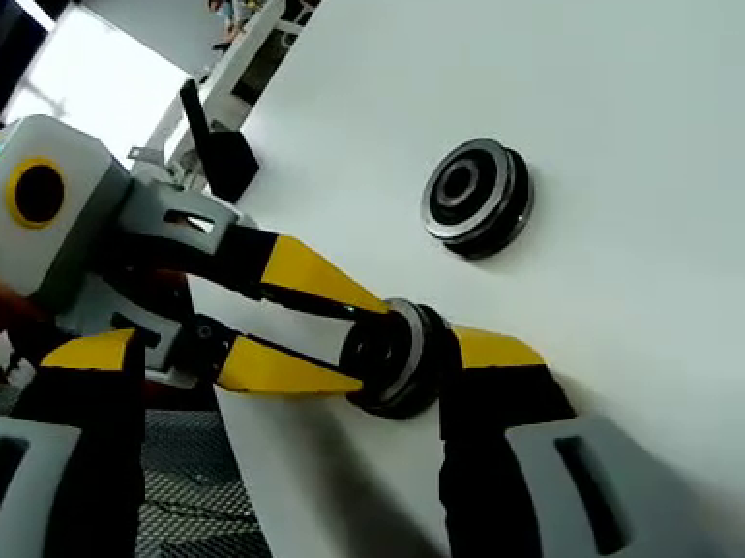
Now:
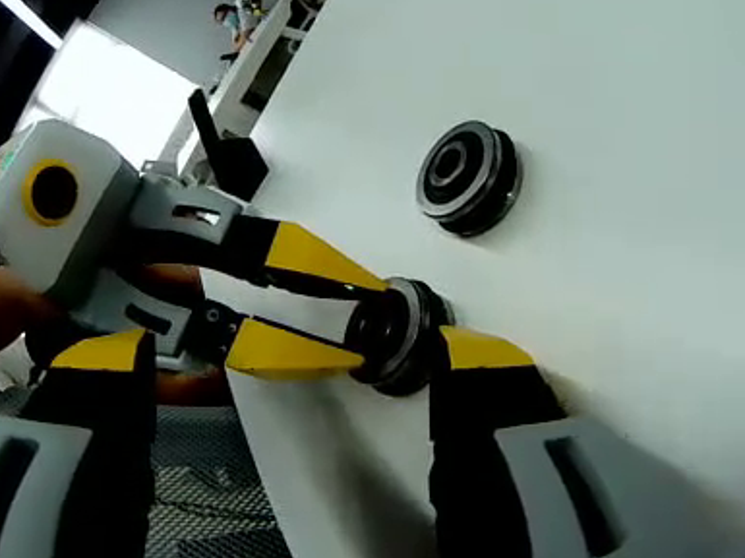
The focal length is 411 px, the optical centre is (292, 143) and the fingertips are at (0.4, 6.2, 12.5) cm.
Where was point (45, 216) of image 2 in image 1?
[29, 218]
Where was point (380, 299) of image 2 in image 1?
[380, 321]
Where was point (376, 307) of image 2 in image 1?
[376, 329]
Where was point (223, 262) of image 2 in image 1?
[215, 272]
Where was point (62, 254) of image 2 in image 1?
[47, 258]
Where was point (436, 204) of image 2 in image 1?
[443, 225]
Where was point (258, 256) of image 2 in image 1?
[253, 270]
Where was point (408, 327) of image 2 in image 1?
[410, 353]
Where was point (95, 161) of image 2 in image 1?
[84, 161]
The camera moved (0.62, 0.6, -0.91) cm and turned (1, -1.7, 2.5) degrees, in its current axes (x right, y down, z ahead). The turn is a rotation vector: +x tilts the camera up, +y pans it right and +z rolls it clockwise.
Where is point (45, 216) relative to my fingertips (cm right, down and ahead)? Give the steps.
In image 1: (29, 218)
Lens distortion: too large to triangulate
Estimated depth: about 14.1 cm
Right of the camera: about -9.9 cm
Down from the camera: about 2.9 cm
From the fingertips = (right, down, depth) - fingertips = (-9.9, 2.9, 14.1) - (0.4, 6.2, 12.5) = (-10.3, -3.3, 1.6) cm
Is that point where the fingertips would close? no
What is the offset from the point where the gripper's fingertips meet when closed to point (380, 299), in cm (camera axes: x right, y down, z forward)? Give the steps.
In image 1: (380, 321)
Lens distortion: too large to triangulate
Estimated depth: about 13.6 cm
Right of the camera: about 3.1 cm
Down from the camera: about 5.5 cm
From the fingertips = (right, down, depth) - fingertips = (3.1, 5.5, 13.6) - (0.4, 6.2, 12.5) = (2.7, -0.7, 1.1) cm
Is that point where the fingertips would close? maybe
